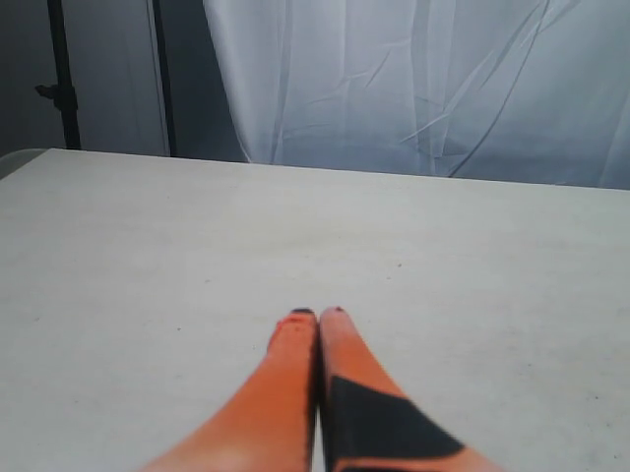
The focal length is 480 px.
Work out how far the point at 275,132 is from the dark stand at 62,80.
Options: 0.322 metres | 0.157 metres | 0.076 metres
0.322 metres
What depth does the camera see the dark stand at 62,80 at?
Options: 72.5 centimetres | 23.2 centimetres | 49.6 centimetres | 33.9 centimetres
72.5 centimetres
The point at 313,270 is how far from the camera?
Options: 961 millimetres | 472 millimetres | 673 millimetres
472 millimetres
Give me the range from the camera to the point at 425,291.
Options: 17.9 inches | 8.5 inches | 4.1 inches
17.9 inches
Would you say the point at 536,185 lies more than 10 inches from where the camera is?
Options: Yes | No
Yes
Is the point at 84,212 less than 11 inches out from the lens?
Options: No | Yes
No
